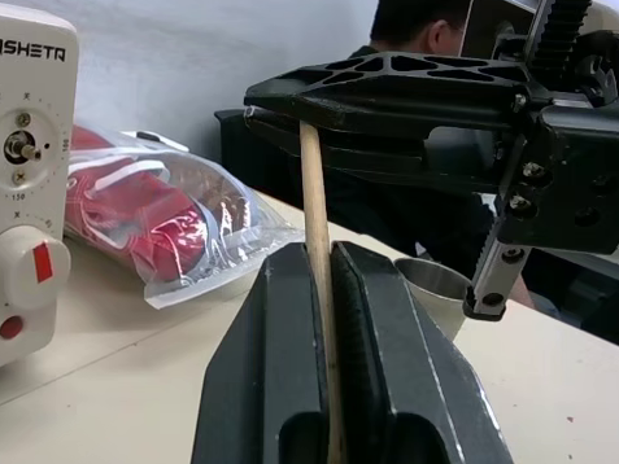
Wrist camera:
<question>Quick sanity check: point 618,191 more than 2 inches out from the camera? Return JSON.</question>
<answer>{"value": true}</answer>
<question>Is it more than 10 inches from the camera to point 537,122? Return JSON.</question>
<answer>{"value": false}</answer>
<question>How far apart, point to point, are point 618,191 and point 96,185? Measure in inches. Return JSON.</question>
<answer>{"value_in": 14.8}</answer>
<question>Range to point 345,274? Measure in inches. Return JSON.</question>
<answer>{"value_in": 3.3}</answer>
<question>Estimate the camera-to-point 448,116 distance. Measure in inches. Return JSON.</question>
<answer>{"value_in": 4.8}</answer>
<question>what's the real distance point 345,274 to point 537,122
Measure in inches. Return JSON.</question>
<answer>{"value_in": 2.5}</answer>
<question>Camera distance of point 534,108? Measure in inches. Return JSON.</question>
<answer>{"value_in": 4.8}</answer>
